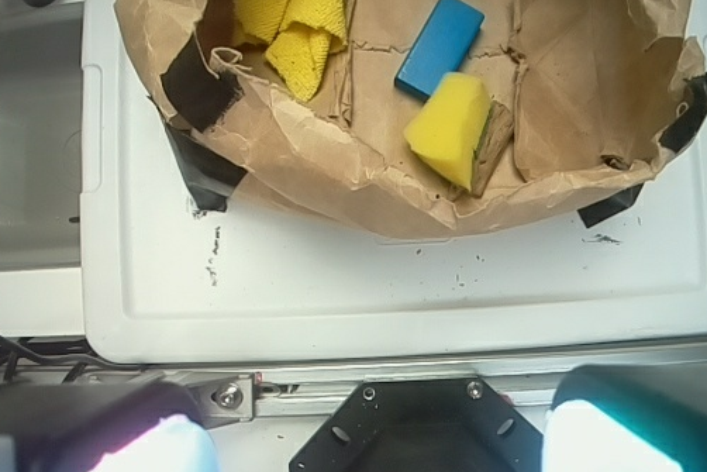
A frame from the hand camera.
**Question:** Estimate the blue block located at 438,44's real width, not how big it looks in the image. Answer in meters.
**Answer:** 0.030 m.

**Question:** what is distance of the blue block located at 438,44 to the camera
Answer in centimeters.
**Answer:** 27.1 cm.

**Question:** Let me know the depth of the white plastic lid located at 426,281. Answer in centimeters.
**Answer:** 27.9 cm.

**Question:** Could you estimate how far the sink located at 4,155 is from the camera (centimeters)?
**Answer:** 32.7 cm.

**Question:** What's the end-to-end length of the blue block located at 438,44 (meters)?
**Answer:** 0.064 m.

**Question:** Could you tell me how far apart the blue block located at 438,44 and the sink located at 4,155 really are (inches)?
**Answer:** 12.6 in.

